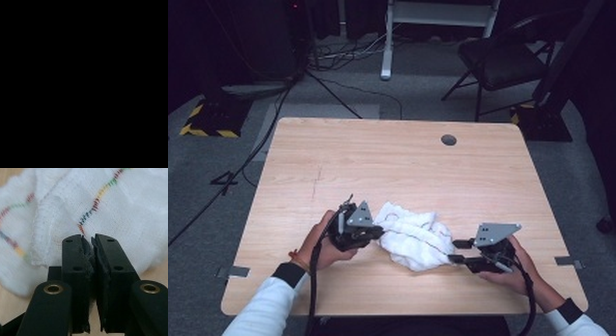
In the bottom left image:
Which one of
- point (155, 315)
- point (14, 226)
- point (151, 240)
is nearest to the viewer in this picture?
point (155, 315)

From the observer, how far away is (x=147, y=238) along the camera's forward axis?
0.147m

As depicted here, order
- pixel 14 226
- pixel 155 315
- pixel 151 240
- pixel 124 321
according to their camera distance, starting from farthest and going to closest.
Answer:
pixel 14 226 → pixel 151 240 → pixel 124 321 → pixel 155 315

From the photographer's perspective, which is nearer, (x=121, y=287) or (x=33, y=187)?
(x=121, y=287)

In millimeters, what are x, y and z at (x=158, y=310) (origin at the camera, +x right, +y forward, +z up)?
(22, 68, -18)

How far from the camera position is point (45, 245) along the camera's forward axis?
0.136 metres

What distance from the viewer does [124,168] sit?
174mm

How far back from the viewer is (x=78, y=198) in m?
0.153

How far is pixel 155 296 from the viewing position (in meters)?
0.074

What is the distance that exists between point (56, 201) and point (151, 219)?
0.064 metres

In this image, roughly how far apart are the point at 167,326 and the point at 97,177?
5.01 inches

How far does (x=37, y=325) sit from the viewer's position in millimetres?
60

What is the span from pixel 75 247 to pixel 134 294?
0.041m

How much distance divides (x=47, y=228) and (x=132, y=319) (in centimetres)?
7.8

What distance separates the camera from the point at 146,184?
6.77 inches

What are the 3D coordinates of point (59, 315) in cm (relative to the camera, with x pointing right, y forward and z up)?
(-0.7, 6.4, -1.8)

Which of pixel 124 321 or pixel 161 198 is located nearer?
pixel 124 321

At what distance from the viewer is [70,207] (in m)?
0.149

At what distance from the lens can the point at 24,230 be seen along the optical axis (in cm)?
18.0

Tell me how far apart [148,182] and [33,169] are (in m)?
0.105

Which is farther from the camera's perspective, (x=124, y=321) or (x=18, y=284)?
(x=18, y=284)

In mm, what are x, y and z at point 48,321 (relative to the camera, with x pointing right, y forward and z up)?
(-10, 62, -19)
